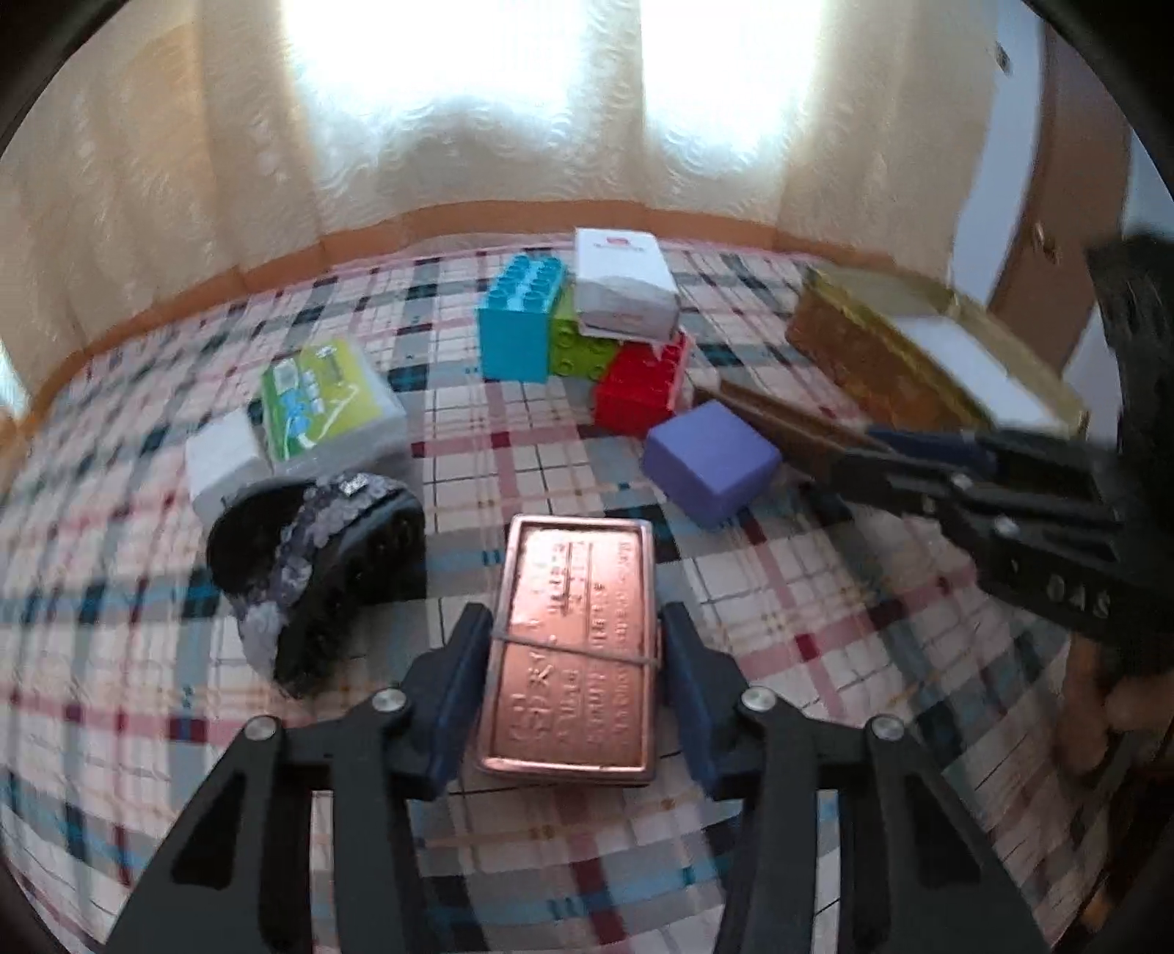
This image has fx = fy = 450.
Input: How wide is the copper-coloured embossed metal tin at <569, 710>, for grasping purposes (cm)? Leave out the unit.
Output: 4.1
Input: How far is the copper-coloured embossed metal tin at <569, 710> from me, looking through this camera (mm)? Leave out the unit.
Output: 98
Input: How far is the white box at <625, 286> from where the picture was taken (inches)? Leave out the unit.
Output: 6.2
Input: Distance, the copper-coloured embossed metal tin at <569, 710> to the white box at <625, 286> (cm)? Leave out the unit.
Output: 14.7
